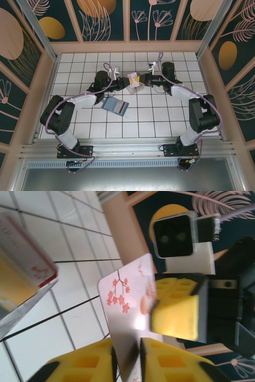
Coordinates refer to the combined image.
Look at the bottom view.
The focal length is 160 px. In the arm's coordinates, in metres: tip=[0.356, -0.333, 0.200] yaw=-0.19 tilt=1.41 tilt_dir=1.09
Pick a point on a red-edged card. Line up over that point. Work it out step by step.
Red-edged card: at (25, 250)
Going straight down, the gripper lands at: (129, 344)
Gap right in the image ≈ -0.050 m
Gap up in the image ≈ 0.121 m
Image right, in the arm's axes = (cos(yaw), sin(yaw)) = (cos(-0.19), sin(-0.19)) = (0.982, -0.189)
Image up, in the arm's axes = (-sin(yaw), cos(yaw)) = (0.189, 0.982)
Move = gap right · image right + gap up · image up = -0.050 · (0.982, -0.189) + 0.121 · (0.189, 0.982) = (-0.026, 0.128) m
New position = tip + move = (0.356, -0.333) + (-0.026, 0.128) = (0.330, -0.205) m
Distance to move = √((-0.026)² + 0.128²) = 0.131 m
Lined up before the move (within 0.02 m)? 0.131 ≥ 0.02, so no
